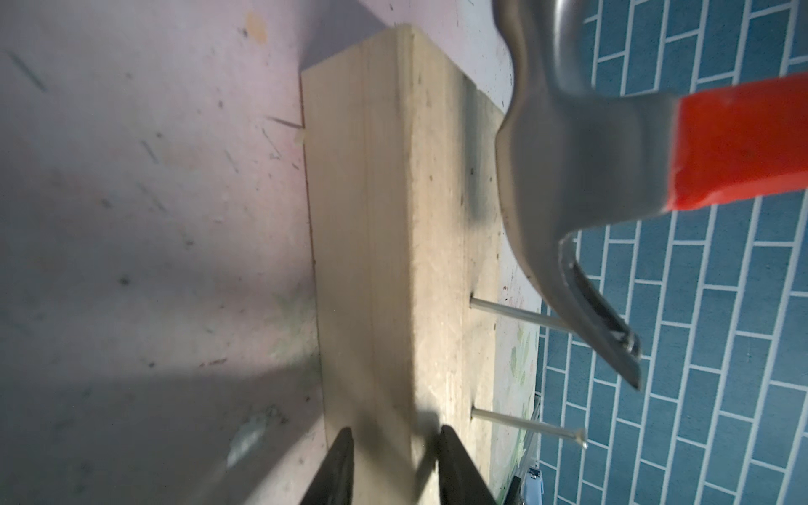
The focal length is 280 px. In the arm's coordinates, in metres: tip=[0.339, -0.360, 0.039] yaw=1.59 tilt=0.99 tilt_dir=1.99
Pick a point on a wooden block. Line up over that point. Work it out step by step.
Wooden block: at (402, 123)
Spot straight below the gripper: (395, 431)
Gap right in the image ≈ -0.011 m, ignoring height (the point only appears right of the landing spot because of the viewpoint)
Gap up in the image ≈ 0.087 m
Image right, in the arm's axes = (cos(yaw), sin(yaw)) = (cos(1.59), sin(1.59)) = (-0.019, 1.000)
Image up, in the arm's axes = (-sin(yaw), cos(yaw)) = (-1.000, -0.019)
Move = gap right · image right + gap up · image up = -0.011 · (-0.019, 1.000) + 0.087 · (-1.000, -0.019) = (-0.087, -0.013) m
New position = tip + move = (0.339, -0.360) + (-0.087, -0.013) = (0.252, -0.373) m
Distance to move = √((-0.087)² + (-0.013)²) = 0.088 m
Lined up before the move (within 0.02 m)? 0.088 ≥ 0.02, so no
